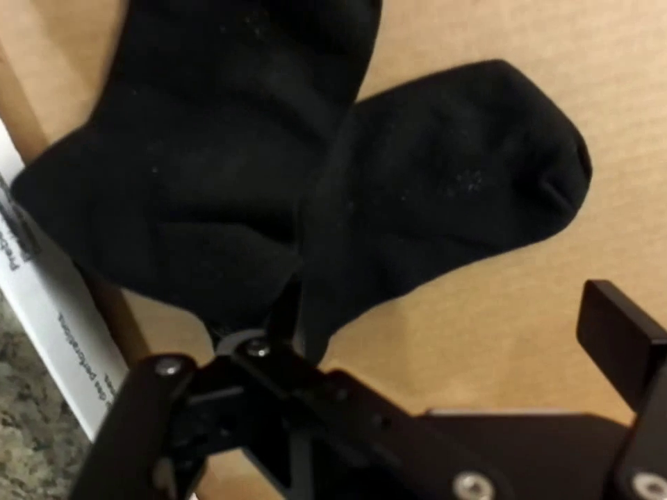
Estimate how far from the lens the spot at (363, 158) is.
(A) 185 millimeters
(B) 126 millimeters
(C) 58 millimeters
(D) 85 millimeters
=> A
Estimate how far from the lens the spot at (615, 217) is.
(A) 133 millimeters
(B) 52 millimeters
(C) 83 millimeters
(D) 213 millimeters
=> D
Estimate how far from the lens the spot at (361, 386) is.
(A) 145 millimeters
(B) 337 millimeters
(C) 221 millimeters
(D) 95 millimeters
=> D
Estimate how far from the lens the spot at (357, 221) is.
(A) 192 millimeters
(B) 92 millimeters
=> A
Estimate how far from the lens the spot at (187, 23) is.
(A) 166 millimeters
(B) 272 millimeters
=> A
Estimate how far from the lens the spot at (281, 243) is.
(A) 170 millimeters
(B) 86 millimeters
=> A
